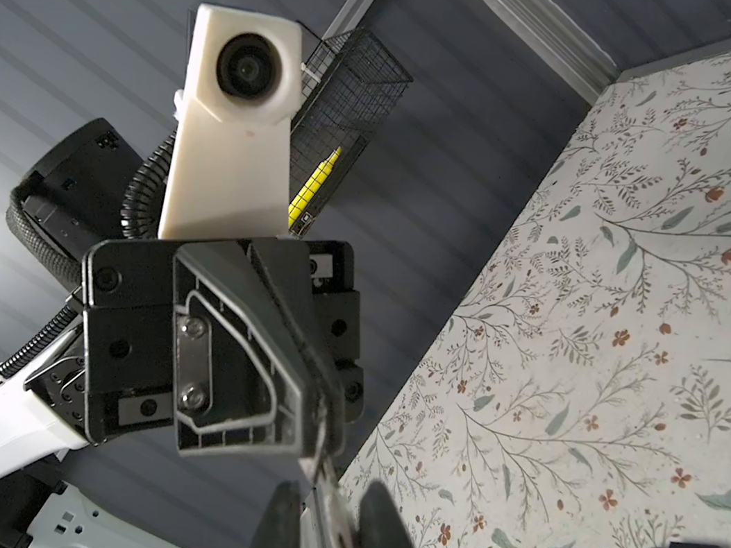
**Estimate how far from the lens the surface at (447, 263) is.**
Approximately 77.2 centimetres

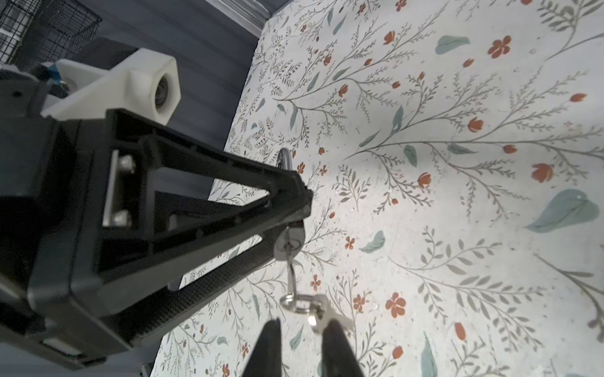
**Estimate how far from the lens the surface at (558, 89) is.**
Approximately 18.8 centimetres

